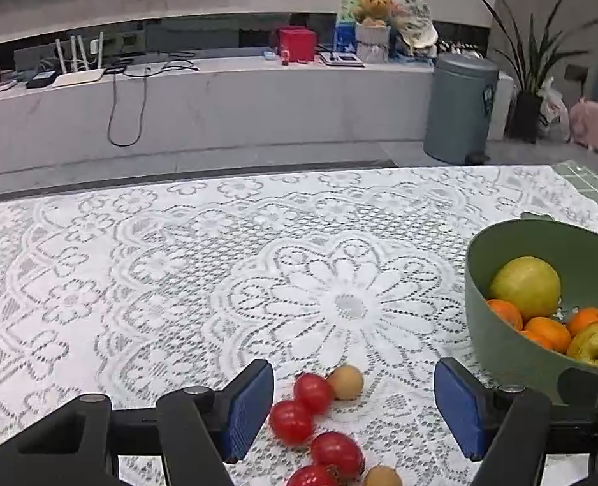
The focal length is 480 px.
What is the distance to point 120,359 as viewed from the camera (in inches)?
14.51

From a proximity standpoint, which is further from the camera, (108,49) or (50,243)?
(108,49)

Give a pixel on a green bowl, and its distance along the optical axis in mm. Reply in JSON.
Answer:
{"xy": [485, 340], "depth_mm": 323}

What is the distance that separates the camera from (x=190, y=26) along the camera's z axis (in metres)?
1.797

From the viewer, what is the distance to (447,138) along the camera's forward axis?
5.713 feet

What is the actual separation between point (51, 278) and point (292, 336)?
0.268 m

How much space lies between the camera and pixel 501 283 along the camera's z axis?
1.265 feet

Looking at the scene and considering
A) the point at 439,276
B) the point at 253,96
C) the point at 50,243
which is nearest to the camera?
the point at 439,276

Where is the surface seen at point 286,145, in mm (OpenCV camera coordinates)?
(-52, -380, 1840)

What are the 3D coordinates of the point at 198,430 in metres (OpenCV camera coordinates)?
(-0.021, 0.037, 0.089)

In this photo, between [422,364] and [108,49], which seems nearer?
[422,364]

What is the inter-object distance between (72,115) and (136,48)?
0.401 m

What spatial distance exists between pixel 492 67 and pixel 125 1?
144.9 cm

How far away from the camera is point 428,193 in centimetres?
62.7

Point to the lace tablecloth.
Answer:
(160, 289)

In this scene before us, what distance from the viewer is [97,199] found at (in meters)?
0.601

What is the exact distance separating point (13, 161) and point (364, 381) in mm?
1814

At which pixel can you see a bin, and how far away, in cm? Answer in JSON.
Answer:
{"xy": [463, 108], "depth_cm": 164.6}

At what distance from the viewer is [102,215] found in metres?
0.566

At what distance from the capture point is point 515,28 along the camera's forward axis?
1897mm
